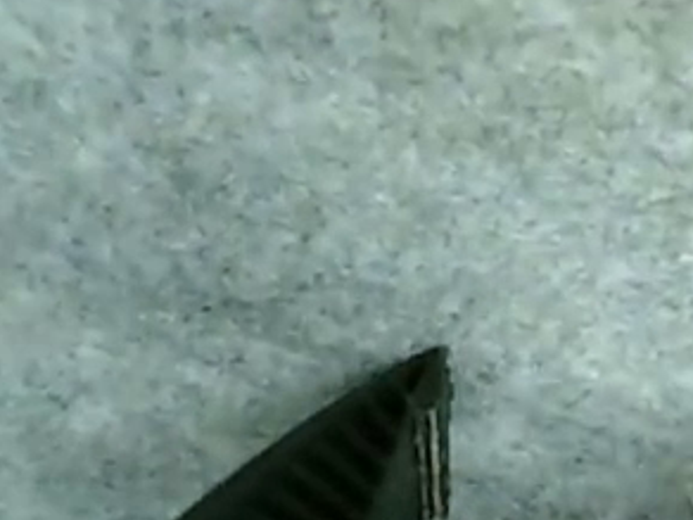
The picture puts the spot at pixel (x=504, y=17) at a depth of 112 millimetres.
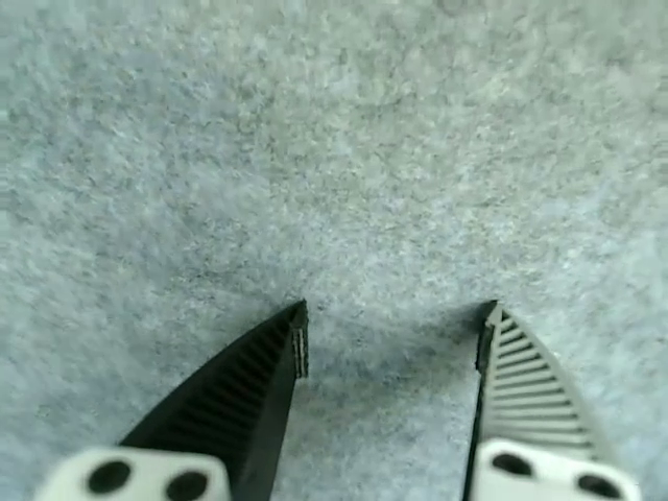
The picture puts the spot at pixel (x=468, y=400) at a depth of 128 millimetres.
